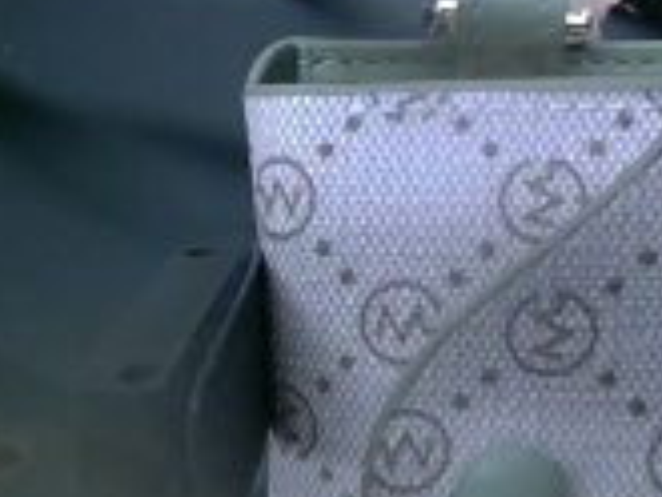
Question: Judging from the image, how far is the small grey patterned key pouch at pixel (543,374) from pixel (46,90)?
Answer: 8.4 in

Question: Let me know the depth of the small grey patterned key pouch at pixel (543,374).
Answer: 2.8 in

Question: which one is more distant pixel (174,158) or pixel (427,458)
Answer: Pixel (174,158)

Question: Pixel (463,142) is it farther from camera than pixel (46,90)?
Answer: No

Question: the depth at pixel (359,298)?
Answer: 3.0 in

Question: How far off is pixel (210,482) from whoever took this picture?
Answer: 2.9 in

